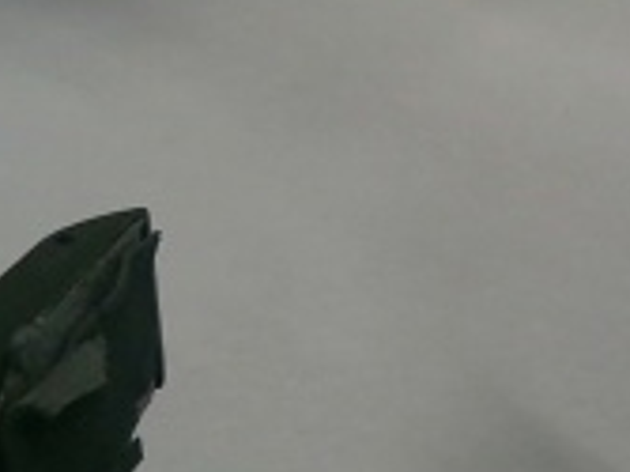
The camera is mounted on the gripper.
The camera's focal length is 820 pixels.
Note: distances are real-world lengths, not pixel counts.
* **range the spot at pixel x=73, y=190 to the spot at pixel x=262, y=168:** 1.6 inches
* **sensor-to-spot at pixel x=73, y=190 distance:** 7.3 inches
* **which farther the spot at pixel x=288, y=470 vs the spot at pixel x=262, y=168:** the spot at pixel x=262, y=168
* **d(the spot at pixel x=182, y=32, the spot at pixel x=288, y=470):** 4.7 inches
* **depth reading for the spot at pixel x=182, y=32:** 8.3 inches
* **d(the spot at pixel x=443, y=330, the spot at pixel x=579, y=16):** 3.7 inches
